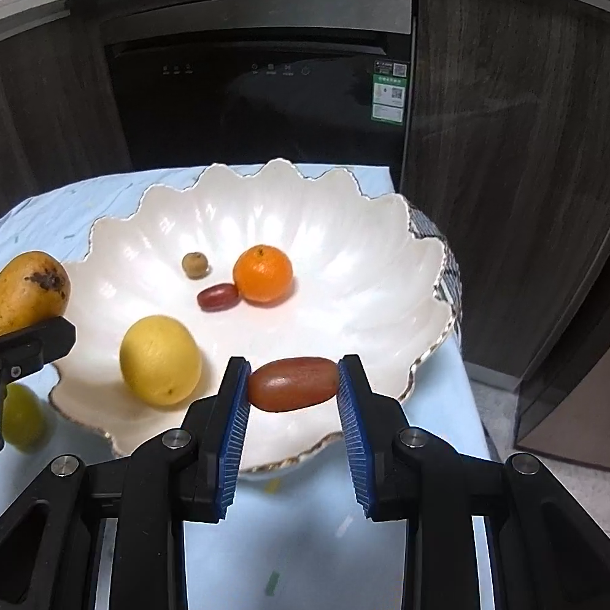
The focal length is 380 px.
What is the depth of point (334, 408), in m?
0.214
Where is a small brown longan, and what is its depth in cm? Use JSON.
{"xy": [194, 264], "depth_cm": 31.6}
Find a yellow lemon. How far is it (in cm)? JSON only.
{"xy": [160, 359], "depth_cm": 20.7}
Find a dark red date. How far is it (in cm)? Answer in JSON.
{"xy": [218, 296], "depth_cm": 28.9}
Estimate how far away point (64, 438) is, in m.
0.218
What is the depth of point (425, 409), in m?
0.225
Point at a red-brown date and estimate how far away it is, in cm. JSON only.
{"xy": [294, 383], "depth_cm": 11.2}
